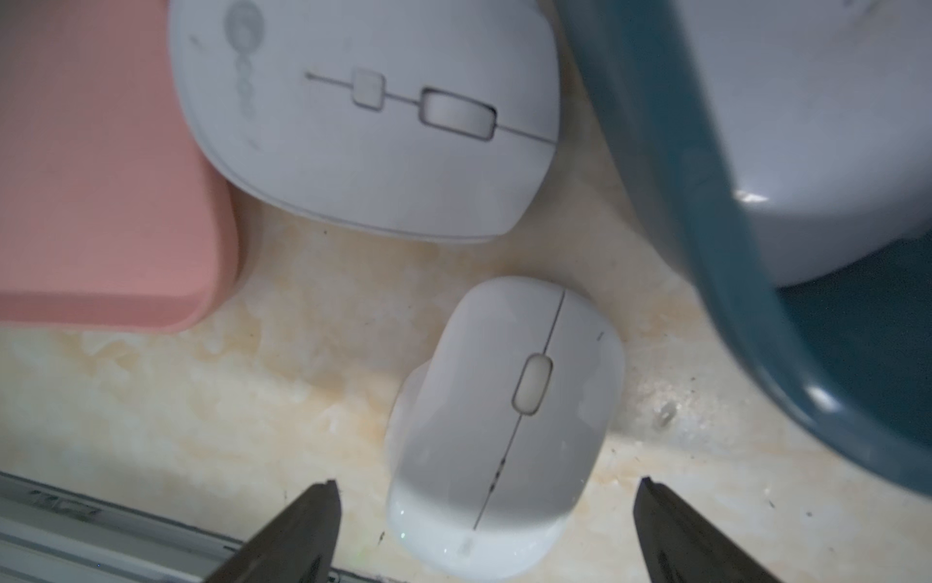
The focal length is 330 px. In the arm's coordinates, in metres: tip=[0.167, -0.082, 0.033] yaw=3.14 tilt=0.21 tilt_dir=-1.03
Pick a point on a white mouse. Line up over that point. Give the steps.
White mouse: at (503, 411)
Going straight down, the gripper lands at: (474, 489)
Gap right in the image: about 0.007 m
Gap up in the image: about 0.023 m
Image right, in the arm's axes = (cos(yaw), sin(yaw)) = (cos(3.14), sin(3.14)) = (-1.000, 0.002)
Image up, in the arm's axes = (-sin(yaw), cos(yaw)) = (-0.002, -1.000)
Move = gap right * image right + gap up * image up = 0.007 * (-1.000, 0.002) + 0.023 * (-0.002, -1.000) = (-0.007, -0.023) m
Goal = tip + move = (0.167, -0.082) + (-0.007, -0.023) = (0.160, -0.105) m
Distance to move = sqrt((-0.007)^2 + (-0.023)^2) = 0.024 m
Lined up to begin with (within 0.02 m)? 0.024 >= 0.02, so no
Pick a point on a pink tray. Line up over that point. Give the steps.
Pink tray: at (118, 227)
Going straight down, the gripper lands at: (474, 489)
Gap right in the image: about -0.127 m
Gap up in the image: about 0.068 m
Image right, in the arm's axes = (cos(yaw), sin(yaw)) = (cos(3.14), sin(3.14)) = (-1.000, 0.002)
Image up, in the arm's axes = (-sin(yaw), cos(yaw)) = (-0.002, -1.000)
Move = gap right * image right + gap up * image up = -0.127 * (-1.000, 0.002) + 0.068 * (-0.002, -1.000) = (0.127, -0.068) m
Goal = tip + move = (0.167, -0.082) + (0.127, -0.068) = (0.294, -0.150) m
Distance to move = sqrt(0.127^2 + (-0.068)^2) = 0.144 m
Lined up to begin with (within 0.02 m)? 0.144 >= 0.02, so no
